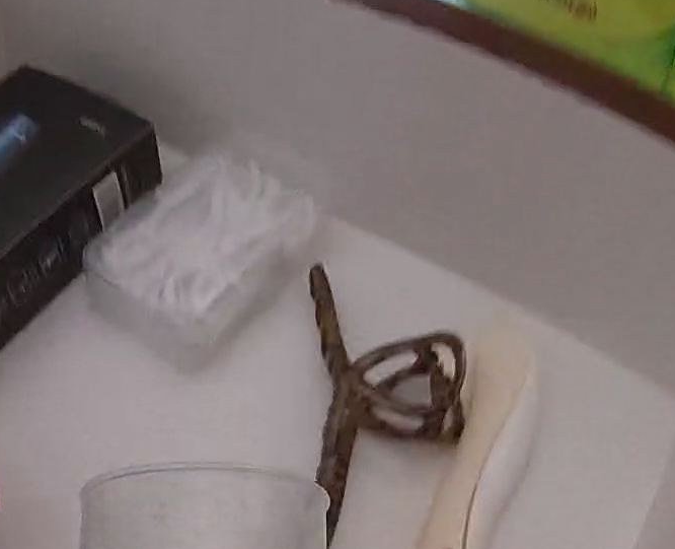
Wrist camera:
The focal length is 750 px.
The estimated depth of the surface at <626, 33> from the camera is 386 millimeters.
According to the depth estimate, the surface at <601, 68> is 212 millimeters from the camera.
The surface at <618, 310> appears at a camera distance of 269 millimeters.
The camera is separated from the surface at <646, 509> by 253 millimeters.
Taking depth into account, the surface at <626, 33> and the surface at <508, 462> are 260 millimeters apart.
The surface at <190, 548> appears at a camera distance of 114 millimeters.
